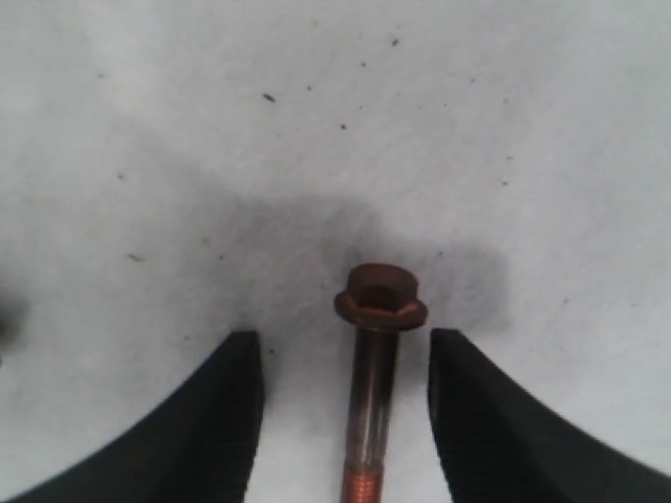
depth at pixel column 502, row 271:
11.9 centimeters
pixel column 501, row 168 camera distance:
11.4 centimeters
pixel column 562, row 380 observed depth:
12.9 centimeters
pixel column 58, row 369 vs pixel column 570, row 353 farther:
pixel column 570, row 353
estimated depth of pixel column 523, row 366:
12.6 centimeters
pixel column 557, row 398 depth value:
13.0 centimeters
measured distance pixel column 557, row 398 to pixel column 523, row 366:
1.4 centimeters
